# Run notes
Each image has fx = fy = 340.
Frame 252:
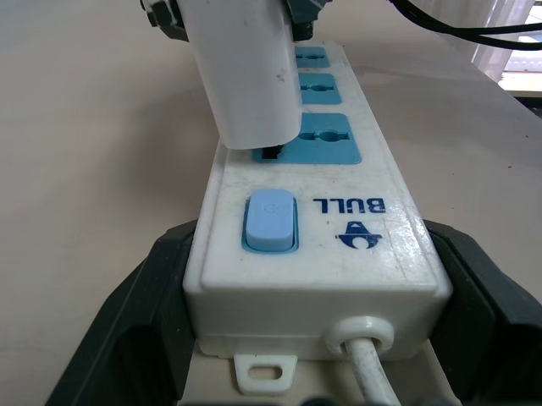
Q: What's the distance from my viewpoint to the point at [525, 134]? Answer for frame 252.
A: Approximately 0.183 m.
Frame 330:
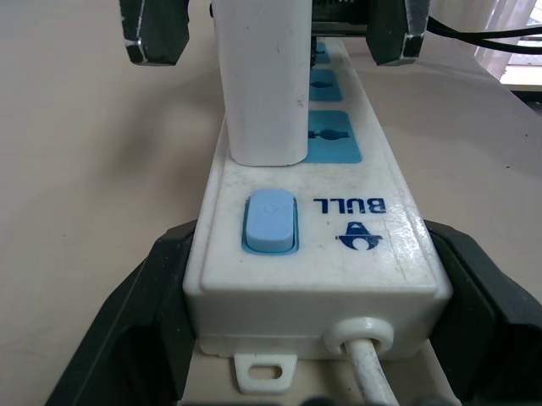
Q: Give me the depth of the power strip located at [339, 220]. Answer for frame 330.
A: Approximately 0.081 m.
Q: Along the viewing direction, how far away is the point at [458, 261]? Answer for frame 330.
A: It's roughly 0.071 m from the lens.
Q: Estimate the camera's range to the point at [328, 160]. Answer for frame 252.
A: It's 0.099 m away.
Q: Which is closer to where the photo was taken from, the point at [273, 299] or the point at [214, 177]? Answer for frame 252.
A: The closer one is the point at [273, 299].
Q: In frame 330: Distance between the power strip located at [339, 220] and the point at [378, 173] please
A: Looks like 0.023 m.
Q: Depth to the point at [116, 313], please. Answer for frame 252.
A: 0.061 m or so.
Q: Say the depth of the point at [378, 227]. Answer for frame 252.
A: About 0.079 m from the camera.
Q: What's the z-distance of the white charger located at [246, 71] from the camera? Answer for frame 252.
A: It's 0.077 m away.
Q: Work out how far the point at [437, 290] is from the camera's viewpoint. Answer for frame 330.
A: The depth is 0.068 m.
